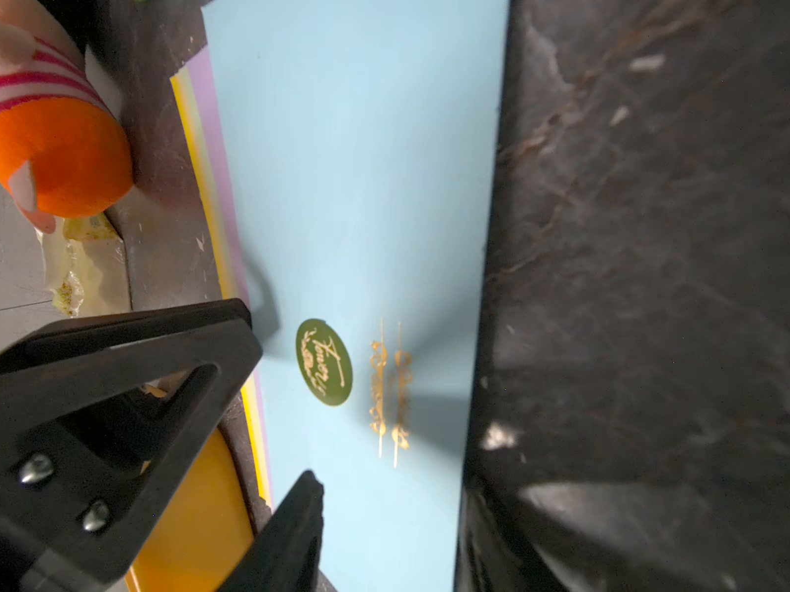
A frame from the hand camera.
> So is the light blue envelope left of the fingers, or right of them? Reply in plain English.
Left, no doubt.
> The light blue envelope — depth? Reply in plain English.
3.5 inches.
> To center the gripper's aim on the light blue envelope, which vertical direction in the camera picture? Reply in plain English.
Up, in its own frame.
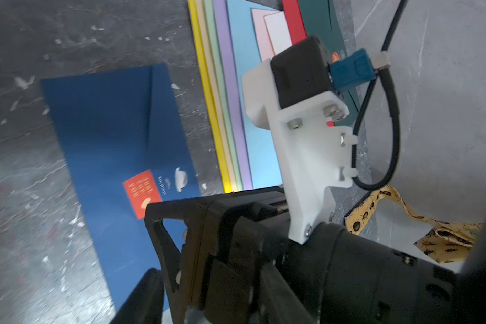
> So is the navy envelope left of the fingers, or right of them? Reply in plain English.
Left, no doubt.
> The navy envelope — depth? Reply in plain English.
8.2 inches.
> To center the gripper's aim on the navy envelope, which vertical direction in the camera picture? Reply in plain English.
Up, in its own frame.
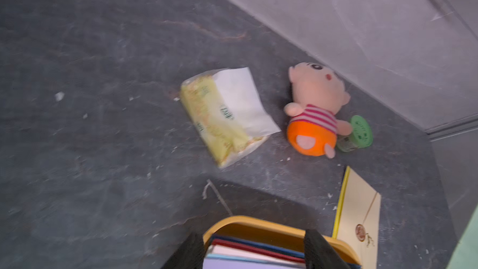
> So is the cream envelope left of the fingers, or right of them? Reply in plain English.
Right, no doubt.
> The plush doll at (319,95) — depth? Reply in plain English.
12.7 inches.
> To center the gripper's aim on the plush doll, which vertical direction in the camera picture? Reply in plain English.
Up, in its own frame.
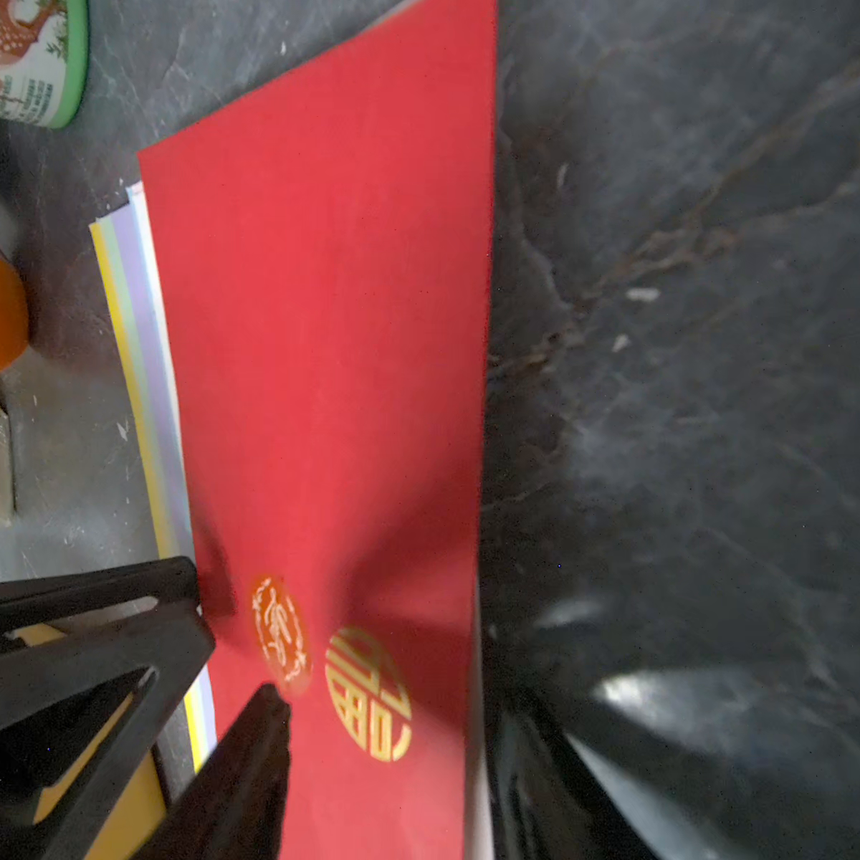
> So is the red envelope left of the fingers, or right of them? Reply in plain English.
Left, no doubt.
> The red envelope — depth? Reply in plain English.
3.9 inches.
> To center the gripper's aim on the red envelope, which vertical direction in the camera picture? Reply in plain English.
Up, in its own frame.
